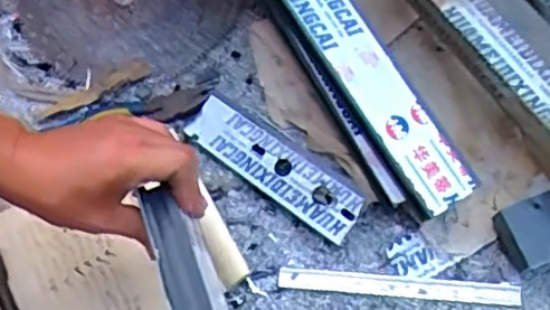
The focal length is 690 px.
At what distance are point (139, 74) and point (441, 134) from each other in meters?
0.34

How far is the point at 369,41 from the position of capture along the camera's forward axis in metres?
0.67

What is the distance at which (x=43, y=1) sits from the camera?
82.7 cm

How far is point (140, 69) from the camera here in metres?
0.77

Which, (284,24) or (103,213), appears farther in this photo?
(284,24)

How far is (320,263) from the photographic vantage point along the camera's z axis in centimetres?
69.3

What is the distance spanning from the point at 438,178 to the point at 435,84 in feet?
0.61

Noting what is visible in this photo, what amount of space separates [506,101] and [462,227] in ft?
0.44

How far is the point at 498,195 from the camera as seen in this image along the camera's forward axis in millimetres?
699

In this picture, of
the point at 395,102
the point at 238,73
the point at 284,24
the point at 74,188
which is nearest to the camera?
the point at 74,188

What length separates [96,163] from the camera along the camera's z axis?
52.9 centimetres

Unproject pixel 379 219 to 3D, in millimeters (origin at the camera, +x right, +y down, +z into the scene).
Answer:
(107, 67, 703)

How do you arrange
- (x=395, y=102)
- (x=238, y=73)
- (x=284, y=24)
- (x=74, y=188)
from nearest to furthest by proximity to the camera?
(x=74, y=188) < (x=395, y=102) < (x=284, y=24) < (x=238, y=73)

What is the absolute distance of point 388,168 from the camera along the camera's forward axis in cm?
66.3

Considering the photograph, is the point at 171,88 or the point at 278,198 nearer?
the point at 278,198

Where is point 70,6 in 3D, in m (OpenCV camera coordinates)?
(-0.242, -0.177, 0.819)

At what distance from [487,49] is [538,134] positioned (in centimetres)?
9.6

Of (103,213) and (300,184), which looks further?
(300,184)

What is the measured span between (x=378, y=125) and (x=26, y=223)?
367 millimetres

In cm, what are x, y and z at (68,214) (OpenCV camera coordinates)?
(-15.7, 4.5, 52.3)

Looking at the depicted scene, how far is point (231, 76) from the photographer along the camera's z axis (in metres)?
0.79

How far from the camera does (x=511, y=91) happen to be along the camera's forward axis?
64.1cm

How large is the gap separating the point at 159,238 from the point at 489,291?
0.34 m
